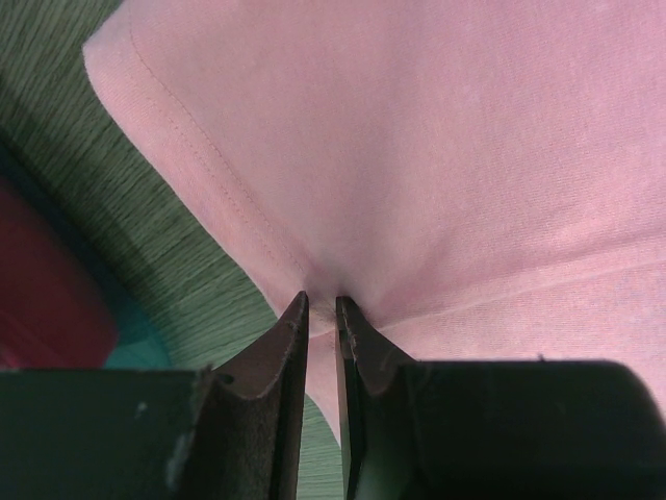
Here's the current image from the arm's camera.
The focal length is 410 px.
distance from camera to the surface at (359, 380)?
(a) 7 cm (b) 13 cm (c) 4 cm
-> (a)
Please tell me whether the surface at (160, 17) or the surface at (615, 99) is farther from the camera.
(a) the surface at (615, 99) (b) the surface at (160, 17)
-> (b)
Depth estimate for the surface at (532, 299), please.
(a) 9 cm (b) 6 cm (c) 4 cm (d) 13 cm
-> (d)
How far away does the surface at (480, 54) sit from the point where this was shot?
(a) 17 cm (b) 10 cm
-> (b)
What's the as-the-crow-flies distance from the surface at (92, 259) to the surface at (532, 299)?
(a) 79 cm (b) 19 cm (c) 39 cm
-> (b)
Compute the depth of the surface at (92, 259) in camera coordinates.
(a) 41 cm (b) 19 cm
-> (b)
